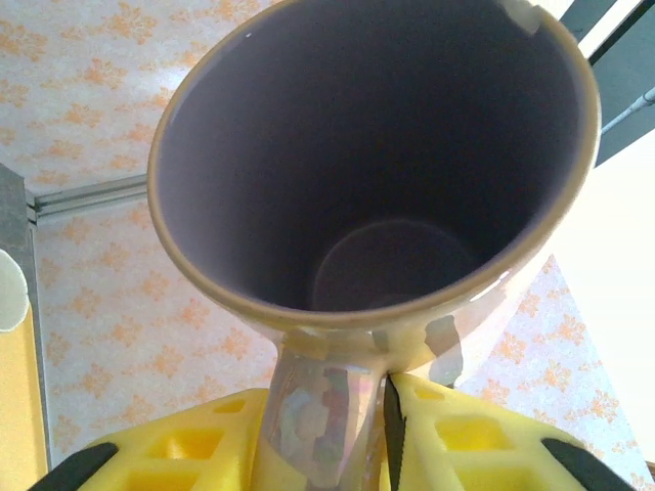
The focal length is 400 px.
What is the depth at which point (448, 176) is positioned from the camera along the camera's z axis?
0.131 metres

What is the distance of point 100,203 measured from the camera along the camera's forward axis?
30.25 inches

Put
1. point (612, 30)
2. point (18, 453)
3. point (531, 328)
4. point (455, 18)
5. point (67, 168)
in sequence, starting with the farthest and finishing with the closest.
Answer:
1. point (612, 30)
2. point (531, 328)
3. point (67, 168)
4. point (18, 453)
5. point (455, 18)

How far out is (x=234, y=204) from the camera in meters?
0.113

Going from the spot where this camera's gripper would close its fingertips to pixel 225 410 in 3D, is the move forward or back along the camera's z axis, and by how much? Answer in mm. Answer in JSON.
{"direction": "back", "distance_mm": 17}

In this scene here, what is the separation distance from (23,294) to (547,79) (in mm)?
504

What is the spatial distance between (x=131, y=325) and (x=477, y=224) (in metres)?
0.728

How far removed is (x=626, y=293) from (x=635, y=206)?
431 millimetres

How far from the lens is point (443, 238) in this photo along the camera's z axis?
14.8cm

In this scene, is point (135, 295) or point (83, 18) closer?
point (83, 18)

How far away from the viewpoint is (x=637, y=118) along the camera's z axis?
1941 millimetres

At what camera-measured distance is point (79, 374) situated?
69.5 centimetres

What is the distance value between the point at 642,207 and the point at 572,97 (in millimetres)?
2335

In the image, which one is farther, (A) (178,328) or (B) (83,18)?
(A) (178,328)

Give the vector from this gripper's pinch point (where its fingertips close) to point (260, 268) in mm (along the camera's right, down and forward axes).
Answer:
(-20, -28, 31)

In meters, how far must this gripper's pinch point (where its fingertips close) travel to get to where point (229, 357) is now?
0.671

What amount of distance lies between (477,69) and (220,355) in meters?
0.703

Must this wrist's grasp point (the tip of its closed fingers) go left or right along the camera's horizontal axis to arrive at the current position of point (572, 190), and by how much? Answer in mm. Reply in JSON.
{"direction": "right", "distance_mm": 36}

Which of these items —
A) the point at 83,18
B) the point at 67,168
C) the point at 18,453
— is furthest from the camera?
the point at 67,168

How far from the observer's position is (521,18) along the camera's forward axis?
0.080 m

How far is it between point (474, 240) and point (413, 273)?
0.92 inches

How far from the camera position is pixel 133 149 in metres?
0.698

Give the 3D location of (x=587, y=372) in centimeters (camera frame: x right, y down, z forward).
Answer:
(49.9, 23.8, 75.0)

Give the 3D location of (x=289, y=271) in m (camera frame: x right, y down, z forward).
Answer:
(-0.012, 0.009, 0.140)

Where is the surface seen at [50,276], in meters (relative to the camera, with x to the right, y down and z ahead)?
(-0.503, 0.056, 0.738)

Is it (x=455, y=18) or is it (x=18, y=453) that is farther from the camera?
(x=18, y=453)

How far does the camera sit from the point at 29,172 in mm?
676
